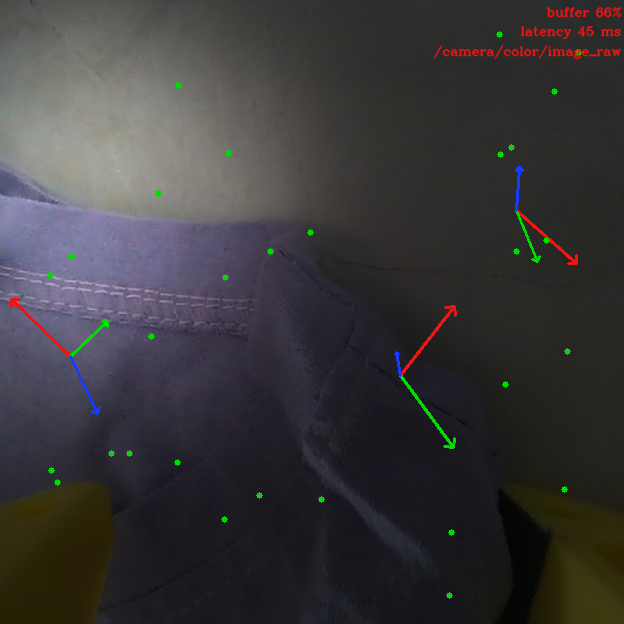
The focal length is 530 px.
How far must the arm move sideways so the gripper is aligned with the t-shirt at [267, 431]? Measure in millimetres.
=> 5 mm left
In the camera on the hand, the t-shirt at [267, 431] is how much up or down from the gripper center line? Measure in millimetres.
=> 15 mm up
